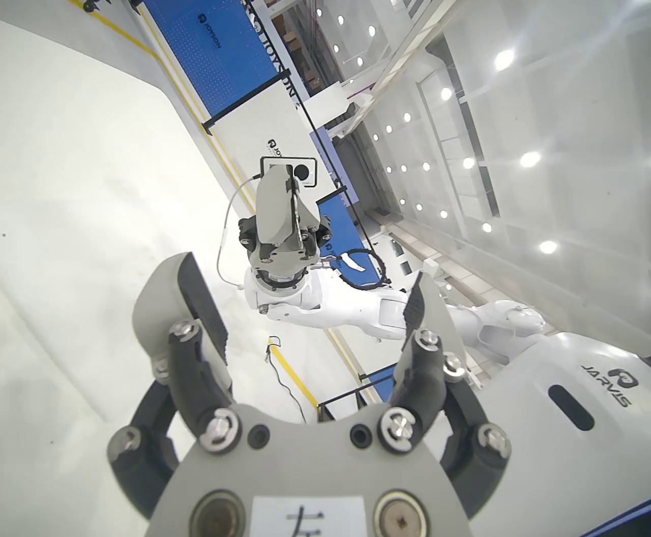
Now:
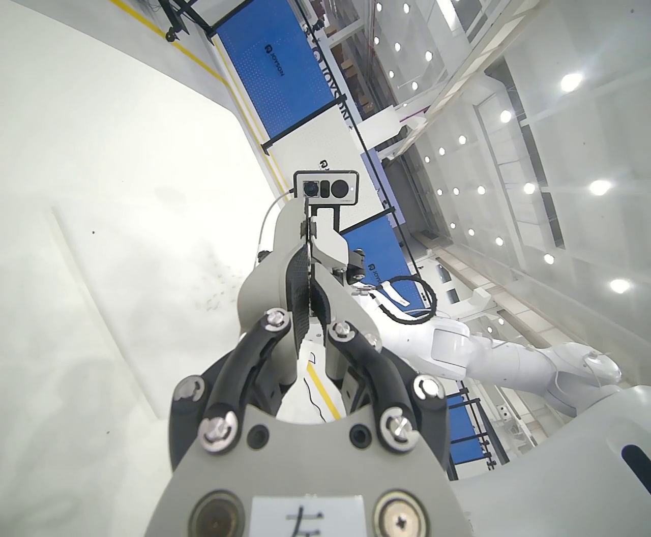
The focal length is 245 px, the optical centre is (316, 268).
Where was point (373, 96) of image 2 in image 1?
[319, 72]
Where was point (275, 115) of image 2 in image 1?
[215, 91]
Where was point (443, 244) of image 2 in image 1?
[395, 220]
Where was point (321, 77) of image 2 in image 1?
[262, 50]
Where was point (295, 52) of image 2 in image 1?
[233, 22]
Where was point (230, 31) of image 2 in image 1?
[158, 1]
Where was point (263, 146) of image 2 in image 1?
[205, 125]
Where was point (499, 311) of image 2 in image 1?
[446, 278]
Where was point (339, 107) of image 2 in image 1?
[284, 82]
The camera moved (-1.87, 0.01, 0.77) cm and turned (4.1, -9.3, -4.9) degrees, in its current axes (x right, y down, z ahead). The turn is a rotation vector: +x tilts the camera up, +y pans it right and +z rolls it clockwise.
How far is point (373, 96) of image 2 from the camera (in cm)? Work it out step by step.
Same point in image 1: (319, 72)
Lens distortion: too large to triangulate
Estimated depth ≈ 704.4 cm
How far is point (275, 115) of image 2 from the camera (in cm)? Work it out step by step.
Same point in image 1: (215, 91)
Lens distortion: too large to triangulate
Estimated depth ≈ 280.2 cm
